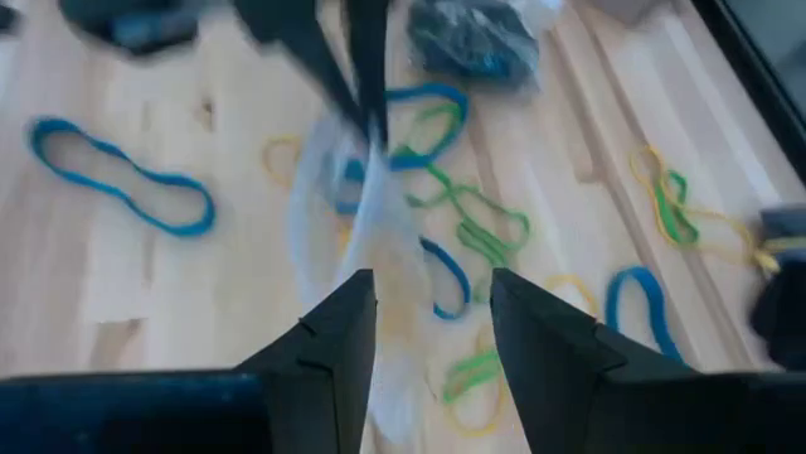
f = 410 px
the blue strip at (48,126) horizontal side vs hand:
Left.
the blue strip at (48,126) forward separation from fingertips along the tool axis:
23.8 cm.
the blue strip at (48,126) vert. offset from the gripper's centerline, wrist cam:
1.6 cm up.
